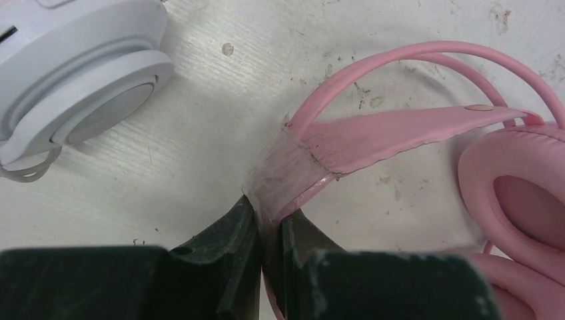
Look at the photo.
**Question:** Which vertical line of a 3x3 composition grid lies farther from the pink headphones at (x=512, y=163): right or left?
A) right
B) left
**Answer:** B

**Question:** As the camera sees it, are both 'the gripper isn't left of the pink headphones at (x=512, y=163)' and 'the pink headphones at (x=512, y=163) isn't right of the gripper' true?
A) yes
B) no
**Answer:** B

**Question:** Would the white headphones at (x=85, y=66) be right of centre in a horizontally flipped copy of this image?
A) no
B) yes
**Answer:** B

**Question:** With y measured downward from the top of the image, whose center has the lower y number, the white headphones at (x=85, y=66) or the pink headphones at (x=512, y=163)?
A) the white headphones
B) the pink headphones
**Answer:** A

